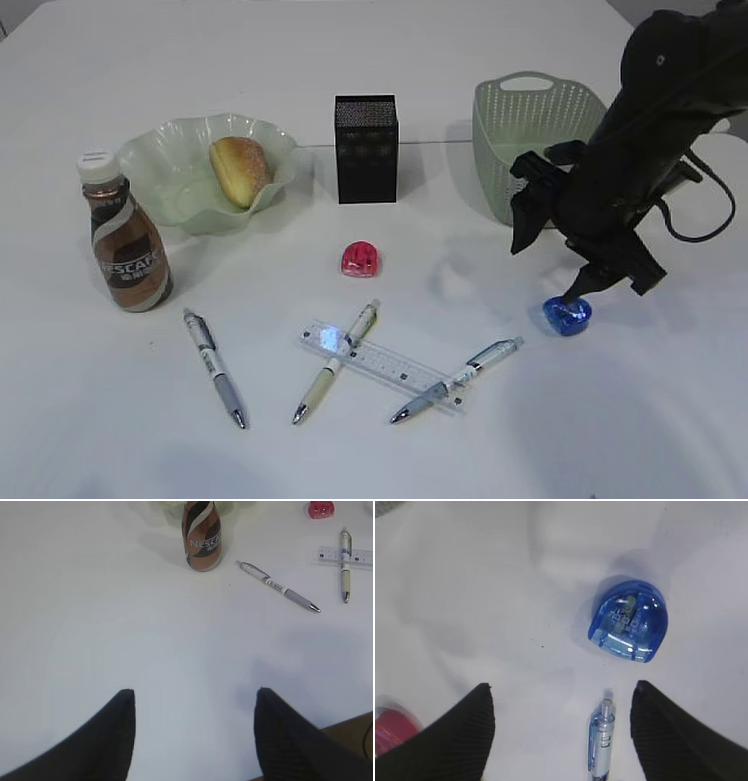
Query: ok so the point at (262, 639) and the point at (34, 546), which one is further away from the camera in this shot
Result: The point at (34, 546)
Query: Tell me the distance from the viewpoint to the coffee at (201, 532).
Result: 40.8 cm
Query: What's the z-distance of the point at (349, 549) from the camera?
Result: 45.4 cm
Query: Please report the distance between the lens and the point at (177, 504).
Result: 54.8 cm
Query: What depth does the camera see the point at (38, 642) at?
Result: 45.4 cm
